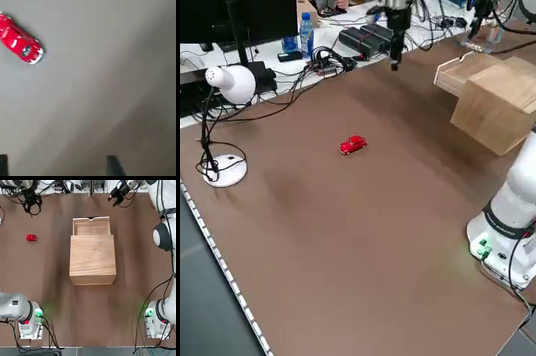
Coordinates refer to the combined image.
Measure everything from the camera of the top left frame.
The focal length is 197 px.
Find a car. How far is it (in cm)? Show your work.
Pixel: (15, 38)
Edges: (7, 48), (24, 29)
Span in pixels = √((24 − 7)² + (48 − 29)²) = 25 px
True span ≈ 4.9 cm
Depth = focal length × true span ÷ span in pixels = 197 × 4.9 ÷ 25 = 38.6 cm
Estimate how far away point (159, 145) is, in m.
0.416
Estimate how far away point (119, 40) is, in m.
0.364
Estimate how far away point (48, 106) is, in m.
0.421
